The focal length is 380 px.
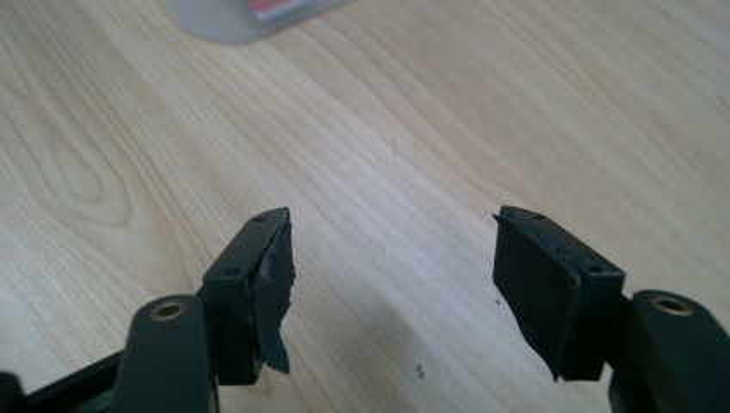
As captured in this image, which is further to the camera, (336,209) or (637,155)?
(637,155)

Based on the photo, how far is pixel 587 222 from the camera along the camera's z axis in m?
0.169

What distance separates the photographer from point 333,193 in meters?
0.151

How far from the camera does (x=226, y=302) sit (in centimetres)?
6.7

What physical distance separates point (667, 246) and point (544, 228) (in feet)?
0.437

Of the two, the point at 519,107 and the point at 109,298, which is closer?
the point at 109,298

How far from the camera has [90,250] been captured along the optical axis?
4.93 inches

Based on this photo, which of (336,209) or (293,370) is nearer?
(293,370)

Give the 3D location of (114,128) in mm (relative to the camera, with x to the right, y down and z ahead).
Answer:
(-97, -31, 145)

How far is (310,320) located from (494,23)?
19.4cm

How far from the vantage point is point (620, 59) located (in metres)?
0.224

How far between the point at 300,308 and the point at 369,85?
4.24 inches

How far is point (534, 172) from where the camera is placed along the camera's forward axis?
6.87 inches

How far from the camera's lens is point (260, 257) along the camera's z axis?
75mm

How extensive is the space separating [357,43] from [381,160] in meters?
0.069

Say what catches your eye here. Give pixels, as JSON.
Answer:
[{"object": "box", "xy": [250, 16]}]

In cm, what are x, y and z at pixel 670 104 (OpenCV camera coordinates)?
(17.7, -5.9, 21.4)

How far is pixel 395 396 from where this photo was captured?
0.124 metres
